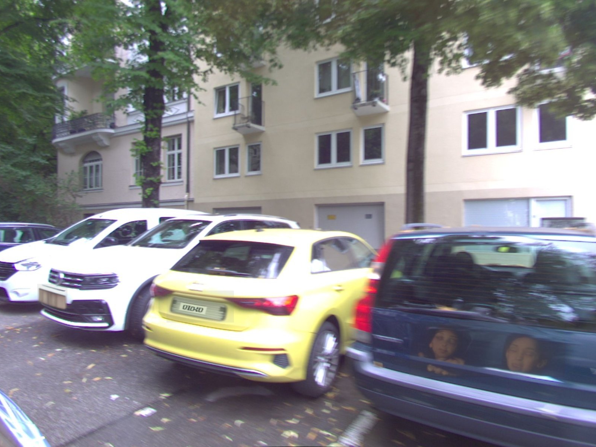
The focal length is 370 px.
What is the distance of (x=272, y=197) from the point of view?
15775 mm

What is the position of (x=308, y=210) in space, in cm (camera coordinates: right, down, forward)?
(44, -50, 1486)

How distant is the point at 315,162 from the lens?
1476 centimetres

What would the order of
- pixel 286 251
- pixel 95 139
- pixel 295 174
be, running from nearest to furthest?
pixel 286 251
pixel 295 174
pixel 95 139

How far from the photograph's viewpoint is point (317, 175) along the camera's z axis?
1468 centimetres

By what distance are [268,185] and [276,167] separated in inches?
32.8

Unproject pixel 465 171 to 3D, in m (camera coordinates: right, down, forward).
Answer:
(5.39, -1.62, 11.88)

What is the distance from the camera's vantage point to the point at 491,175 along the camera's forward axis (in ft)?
37.7

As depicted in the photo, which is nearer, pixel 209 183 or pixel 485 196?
pixel 485 196

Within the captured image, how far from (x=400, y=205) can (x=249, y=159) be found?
7.32 m

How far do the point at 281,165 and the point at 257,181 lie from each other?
134cm

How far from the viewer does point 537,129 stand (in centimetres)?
1093

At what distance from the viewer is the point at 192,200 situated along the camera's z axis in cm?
1847

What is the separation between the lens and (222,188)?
56.6 feet

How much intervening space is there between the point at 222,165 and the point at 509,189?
13.4 m

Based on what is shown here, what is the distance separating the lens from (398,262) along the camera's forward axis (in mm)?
2425

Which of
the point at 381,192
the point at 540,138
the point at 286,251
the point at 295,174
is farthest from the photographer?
the point at 295,174

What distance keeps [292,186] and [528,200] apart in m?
8.31

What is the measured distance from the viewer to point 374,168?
13.5 m

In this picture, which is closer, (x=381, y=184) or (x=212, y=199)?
(x=381, y=184)

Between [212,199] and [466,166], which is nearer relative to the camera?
[466,166]

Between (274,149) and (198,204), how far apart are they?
4.95m

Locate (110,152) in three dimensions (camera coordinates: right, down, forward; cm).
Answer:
(-1107, -406, 2205)
